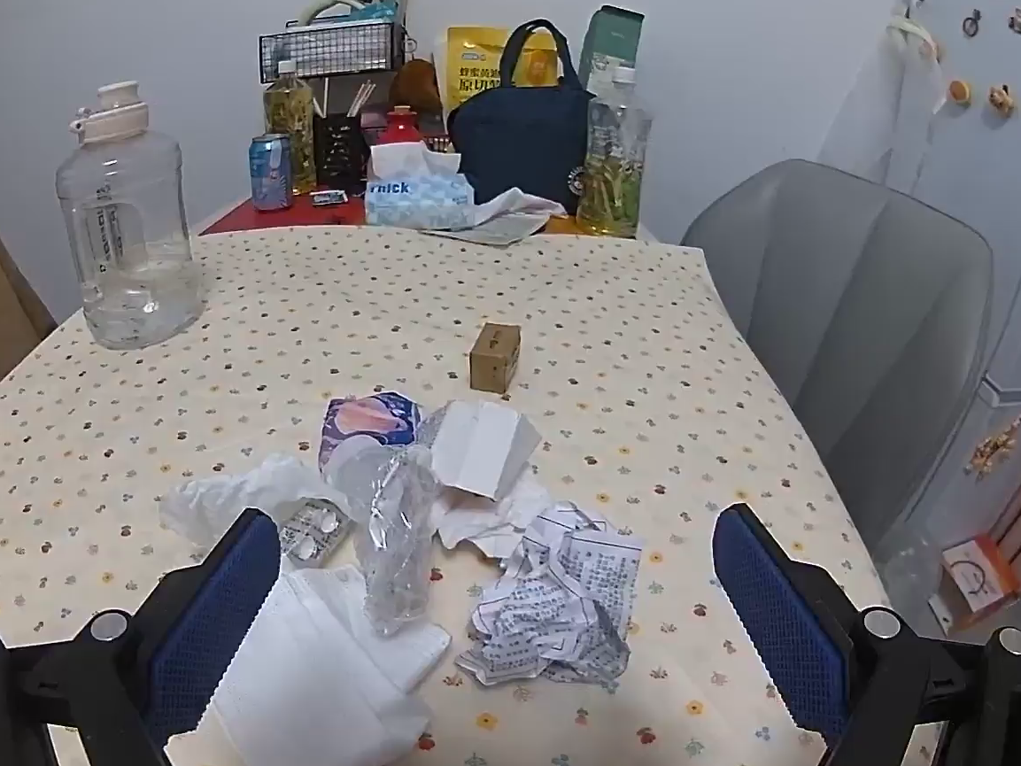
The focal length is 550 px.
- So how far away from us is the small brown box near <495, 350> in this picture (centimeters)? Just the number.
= 37.8
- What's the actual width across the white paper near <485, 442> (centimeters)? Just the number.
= 4.5
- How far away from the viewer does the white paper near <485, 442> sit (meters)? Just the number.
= 0.257
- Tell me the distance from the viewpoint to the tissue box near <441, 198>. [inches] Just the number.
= 26.1
